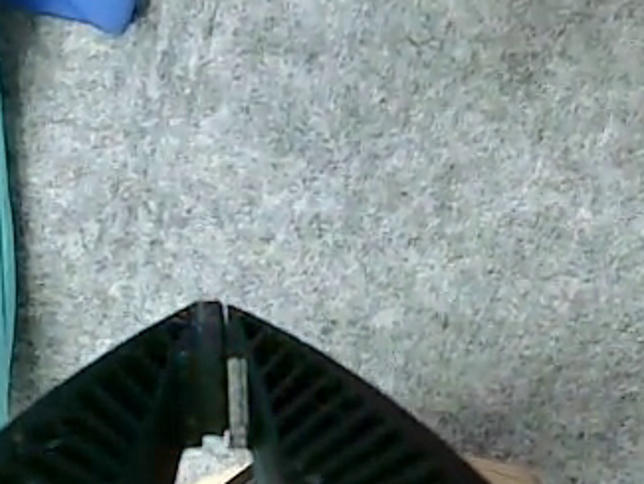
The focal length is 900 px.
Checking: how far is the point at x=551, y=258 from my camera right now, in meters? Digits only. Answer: 0.220
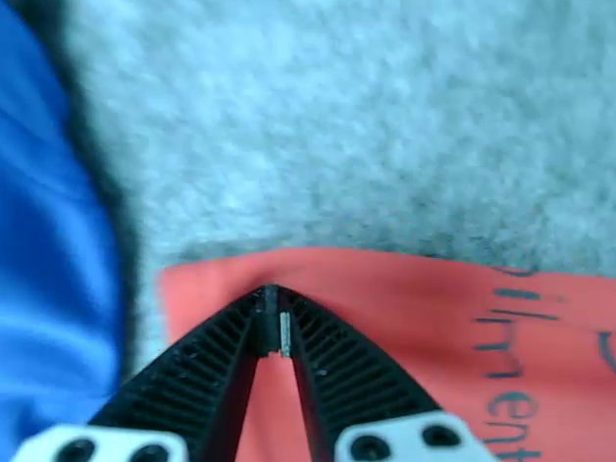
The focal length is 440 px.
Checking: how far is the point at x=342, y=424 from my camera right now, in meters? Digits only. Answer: 0.081
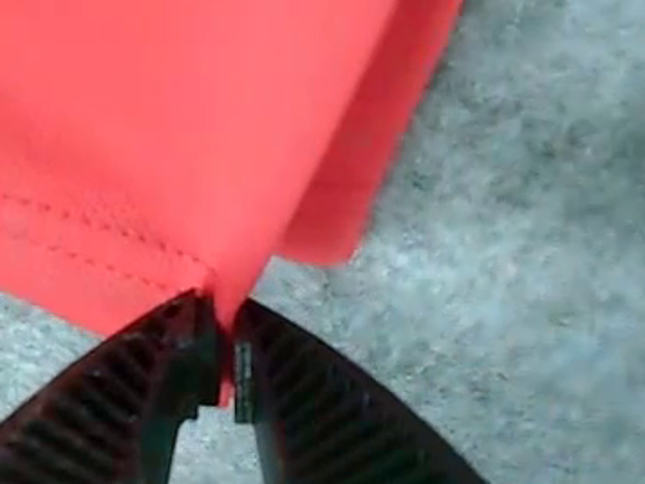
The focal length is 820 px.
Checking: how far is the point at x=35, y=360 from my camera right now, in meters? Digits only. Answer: 0.191
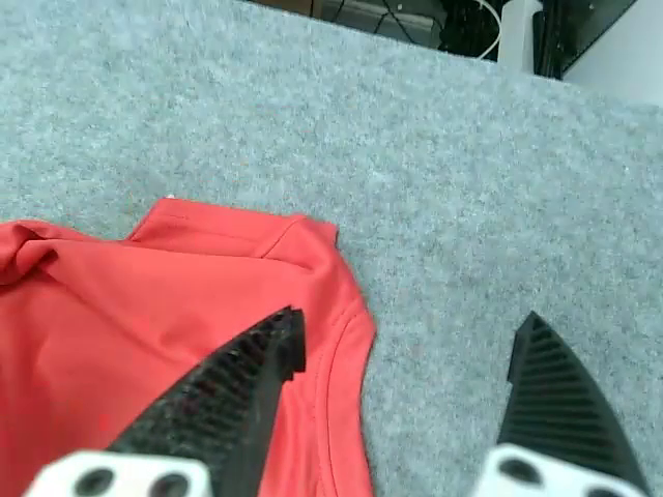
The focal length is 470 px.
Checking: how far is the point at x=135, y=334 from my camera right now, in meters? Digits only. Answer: 0.253
